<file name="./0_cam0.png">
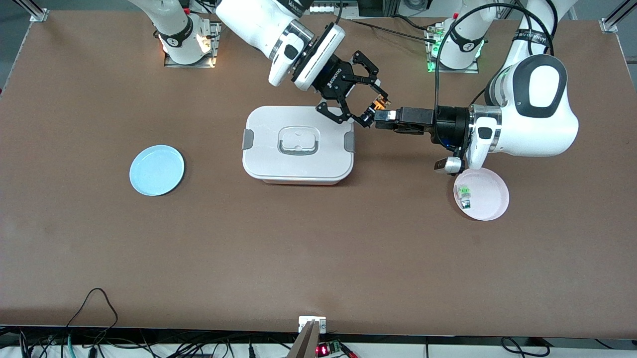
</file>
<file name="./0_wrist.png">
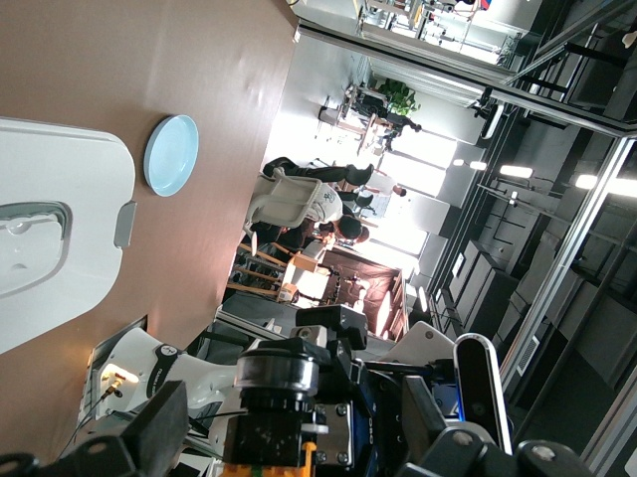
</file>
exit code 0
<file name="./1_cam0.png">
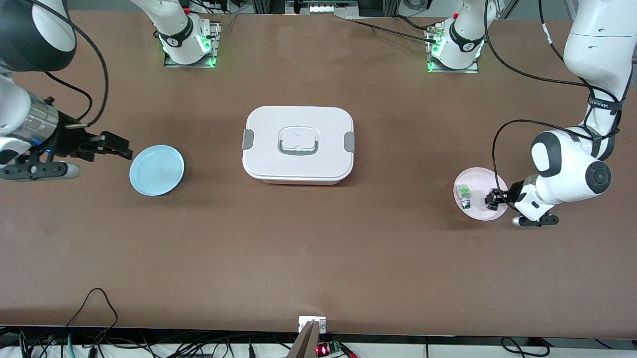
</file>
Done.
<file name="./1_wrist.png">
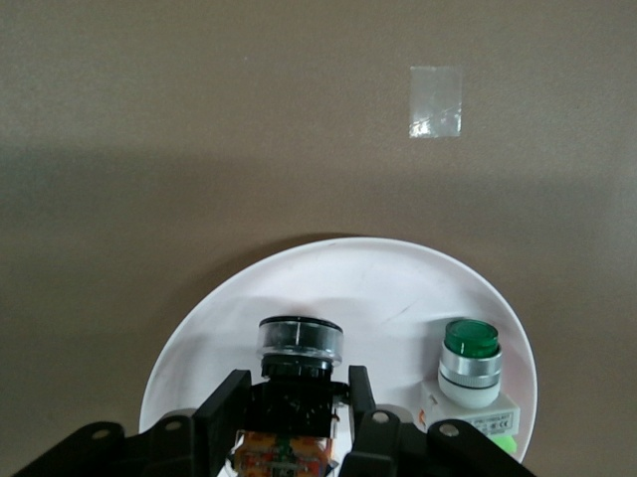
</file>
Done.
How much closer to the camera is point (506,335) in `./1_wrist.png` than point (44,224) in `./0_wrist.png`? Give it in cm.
20.4 cm
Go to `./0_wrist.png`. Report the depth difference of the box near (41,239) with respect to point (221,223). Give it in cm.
-90.9 cm
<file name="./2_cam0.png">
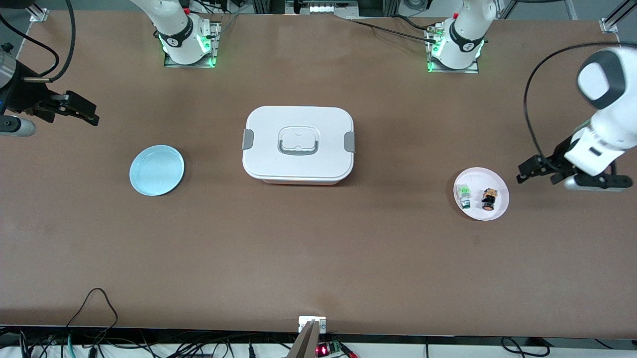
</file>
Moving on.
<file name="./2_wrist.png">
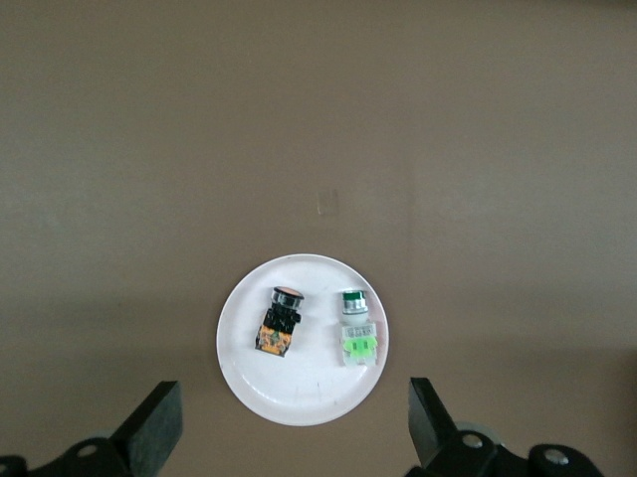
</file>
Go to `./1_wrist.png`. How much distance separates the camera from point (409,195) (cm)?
17.6 cm
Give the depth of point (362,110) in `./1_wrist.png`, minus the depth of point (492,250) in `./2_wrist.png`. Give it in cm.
-28.7 cm
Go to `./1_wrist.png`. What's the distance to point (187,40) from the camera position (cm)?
15.1 cm
